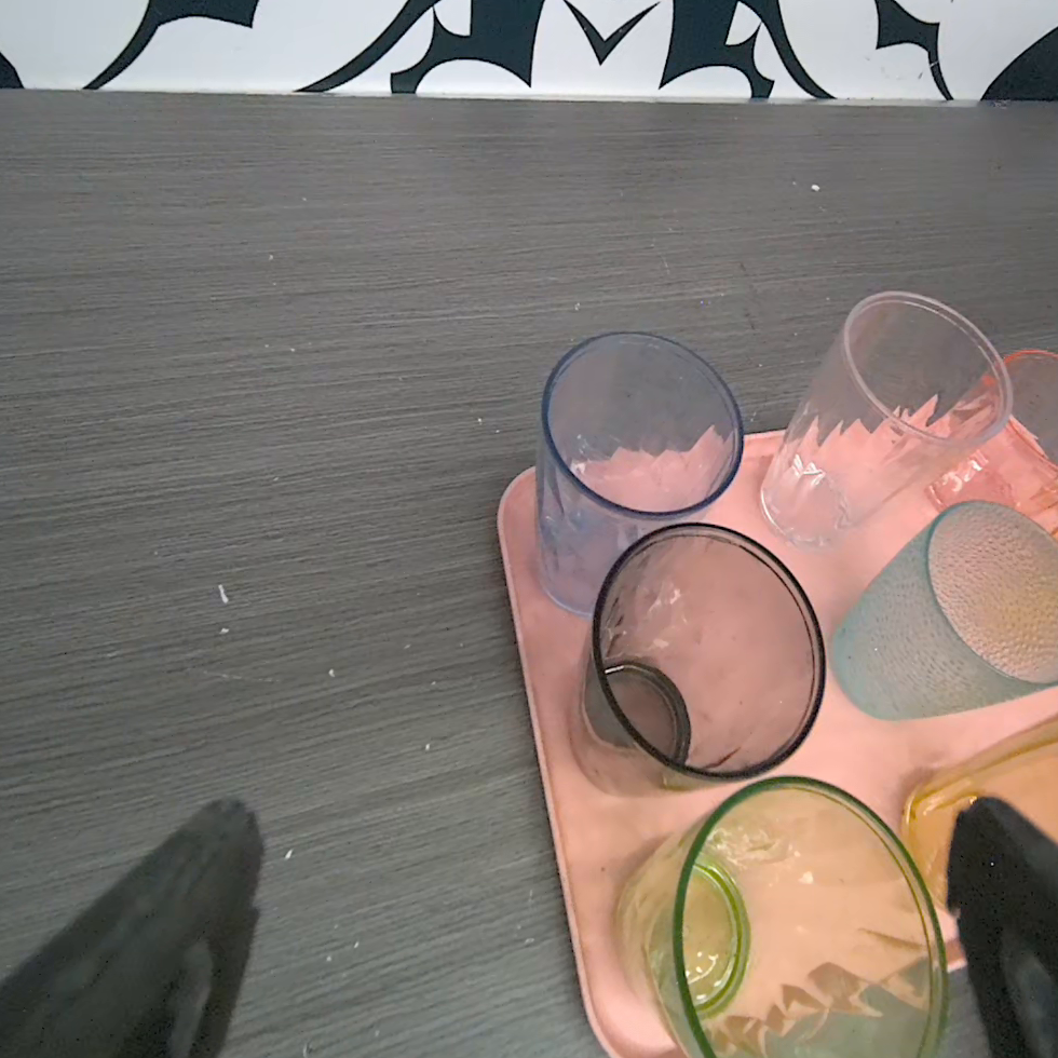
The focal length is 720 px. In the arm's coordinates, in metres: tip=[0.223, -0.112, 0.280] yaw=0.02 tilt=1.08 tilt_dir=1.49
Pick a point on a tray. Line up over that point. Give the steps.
Tray: at (864, 754)
Going straight down, the gripper lands at: (478, 936)
Offset right in the picture ≈ 0.197 m
Offset up in the picture ≈ 0.075 m
Picture right, in the arm's axes = (cos(yaw), sin(yaw)) = (cos(0.02), sin(0.02)) = (1.000, 0.020)
Picture up, in the arm's axes = (-sin(yaw), cos(yaw)) = (-0.020, 1.000)
Move = offset right × picture right + offset up × picture up = 0.197 × (1.000, 0.020) + 0.075 × (-0.020, 1.000) = (0.196, 0.079) m
New position = tip + move = (0.223, -0.112) + (0.196, 0.079) = (0.419, -0.033) m
Length of the move = √(0.196² + 0.079²) = 0.211 m
Lined up before the move (within 0.02 m)? 0.211 ≥ 0.02, so no
